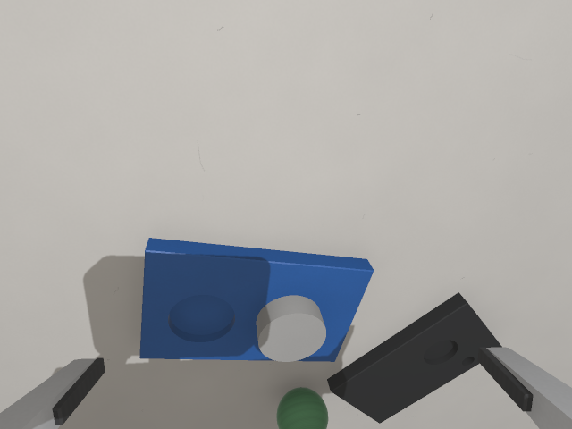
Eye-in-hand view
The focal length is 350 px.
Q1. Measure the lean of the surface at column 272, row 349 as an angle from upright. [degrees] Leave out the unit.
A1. 90

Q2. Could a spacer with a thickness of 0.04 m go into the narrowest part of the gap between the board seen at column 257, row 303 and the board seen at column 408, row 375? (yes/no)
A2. no

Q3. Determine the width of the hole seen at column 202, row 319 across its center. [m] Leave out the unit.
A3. 0.03

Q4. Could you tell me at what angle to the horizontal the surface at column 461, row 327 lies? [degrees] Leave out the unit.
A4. 0

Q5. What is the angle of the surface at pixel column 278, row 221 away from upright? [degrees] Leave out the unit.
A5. 90

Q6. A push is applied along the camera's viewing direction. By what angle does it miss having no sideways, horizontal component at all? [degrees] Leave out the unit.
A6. 31

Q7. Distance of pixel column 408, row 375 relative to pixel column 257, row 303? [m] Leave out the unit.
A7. 0.12

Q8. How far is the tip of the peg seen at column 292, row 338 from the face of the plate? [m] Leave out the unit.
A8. 0.01

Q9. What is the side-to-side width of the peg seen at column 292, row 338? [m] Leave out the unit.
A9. 0.03

